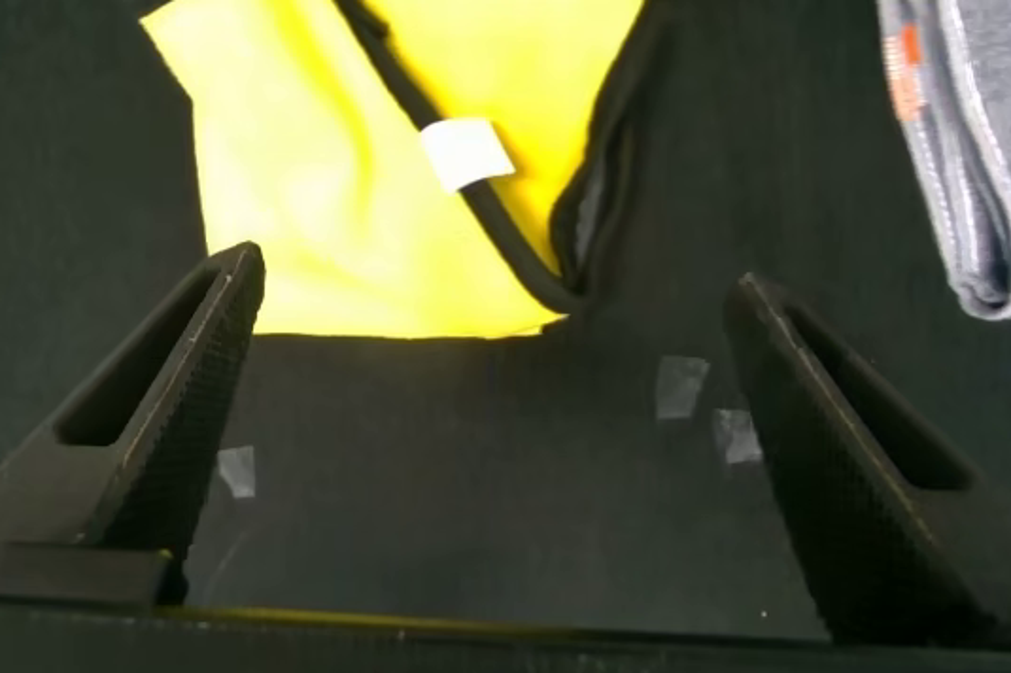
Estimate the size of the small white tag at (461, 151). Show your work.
Physical size ≈ 2.3 cm
Edges: (431, 160), (498, 140)
Size in the image = √((498 - 431)² + (160 - 140)²) = 70 px
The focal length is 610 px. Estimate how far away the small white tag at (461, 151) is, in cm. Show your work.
Distance = focal length · physical size / size in the image = 610 · 2.3 / 70 = 20.0 cm
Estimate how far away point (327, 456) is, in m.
0.280
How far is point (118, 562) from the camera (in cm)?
6.0
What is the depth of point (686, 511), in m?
0.276
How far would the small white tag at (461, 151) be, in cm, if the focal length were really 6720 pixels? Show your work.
Distance = focal length · physical size / size in the image = 6720 · 2.3 / 70 = 220.8 cm
